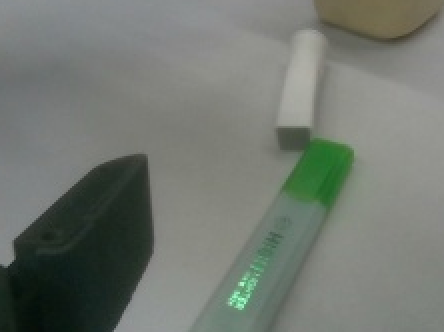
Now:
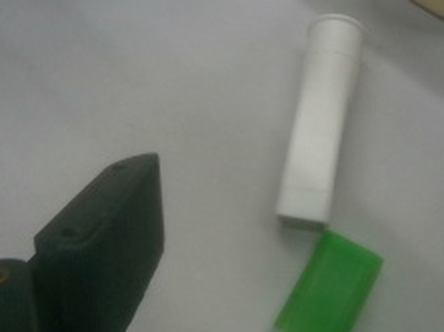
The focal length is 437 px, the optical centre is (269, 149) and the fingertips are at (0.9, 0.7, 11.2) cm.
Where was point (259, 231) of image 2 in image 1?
[258, 153]
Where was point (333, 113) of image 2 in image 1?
[308, 73]
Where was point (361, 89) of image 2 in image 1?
[327, 79]
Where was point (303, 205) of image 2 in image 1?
[294, 119]
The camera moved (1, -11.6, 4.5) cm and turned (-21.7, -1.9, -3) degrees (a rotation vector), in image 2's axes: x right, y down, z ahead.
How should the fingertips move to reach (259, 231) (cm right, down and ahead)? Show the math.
In image 1: (258, 153)
Lens distortion: small
With the camera's turn undone = (258, 153) rotated by (21.7, 1.9, 3) degrees = (277, -20)
Shift in y = -20 - 231 = -251 px
Pixels from centre = -20 - 149 = -169 px
Depth = (focal length · move down - pixels from centre · move ahead) / shift = (437 · (-11.6) - (-169) · 4.5) / (-251) = (-5069.2 - (-760.5)) / (-251) = -4308.7 / (-251) = 17.2 cm
Right of the camera = (x - centre x) · depth / focal length = (259 - 269) · 17.2 / 437 = -0.4 cm
Down from the camera = (y - centre y) · depth / focal length = (231 - 149) · 17.2 / 437 = 3.2 cm
Offset = (right, down, depth) - fingertips = (-0.4, 3.2, 17.2) - (0.9, 0.7, 11.2) = (-1.3, 2.5, 6.0) cm
Would closing now pinch that exact spot? no
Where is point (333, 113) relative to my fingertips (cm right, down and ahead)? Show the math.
In image 1: (308, 73)
Lens distortion: small
With the camera's turn undone = (308, 73) rotated by (21.7, 1.9, 3) degrees = (339, -117)
Shift in y = -117 - 113 = -230 px
Pixels from centre = -117 - 149 = -266 px
Depth = (focal length · move down - pixels from centre · move ahead) / shift = (437 · (-11.6) - (-266) · 4.5) / (-230) = (-5069.2 - (-1197)) / (-230) = -3872.2 / (-230) = 16.8 cm
Right of the camera = (x - centre x) · depth / focal length = (333 - 269) · 16.8 / 437 = 2.5 cm
Down from the camera = (y - centre y) · depth / focal length = (113 - 149) · 16.8 / 437 = -1.4 cm
Offset = (right, down, depth) - fingertips = (2.5, -1.4, 16.8) - (0.9, 0.7, 11.2) = (1.6, -2.1, 5.6) cm
Would closing now pinch that exact spot? no
